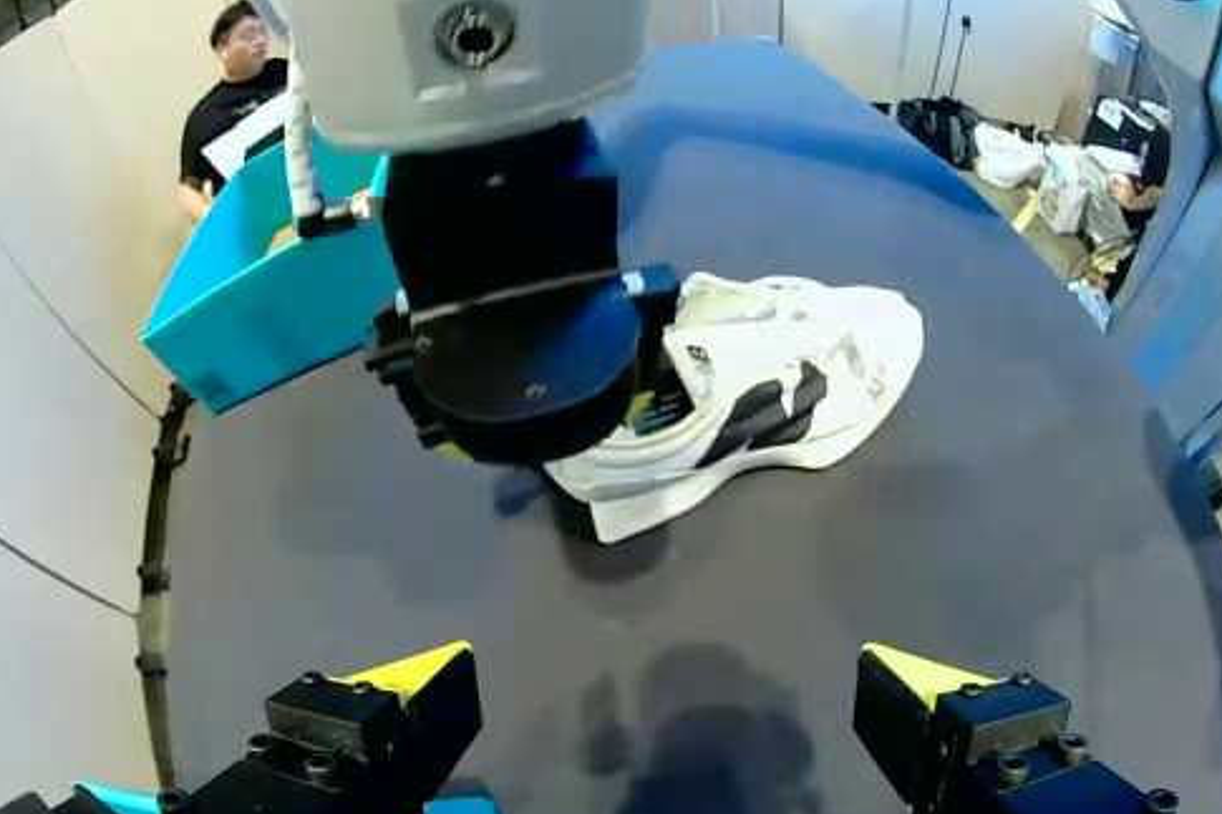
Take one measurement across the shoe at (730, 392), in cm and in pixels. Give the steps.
True size ≈ 12.2 cm
Endpoints: (690, 278), (757, 466)
Size in pixels = √((757 - 690)² + (466 - 278)²) = 200 px
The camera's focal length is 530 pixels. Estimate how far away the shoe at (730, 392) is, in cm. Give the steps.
Depth = focal length · true size / size in pixels = 530 · 12.2 / 200 = 32.3 cm
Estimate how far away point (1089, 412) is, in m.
0.365
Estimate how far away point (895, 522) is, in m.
0.335
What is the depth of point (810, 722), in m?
0.277
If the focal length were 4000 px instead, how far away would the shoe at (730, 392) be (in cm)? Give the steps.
Depth = focal length · true size / size in pixels = 4000 · 12.2 / 200 = 244.0 cm
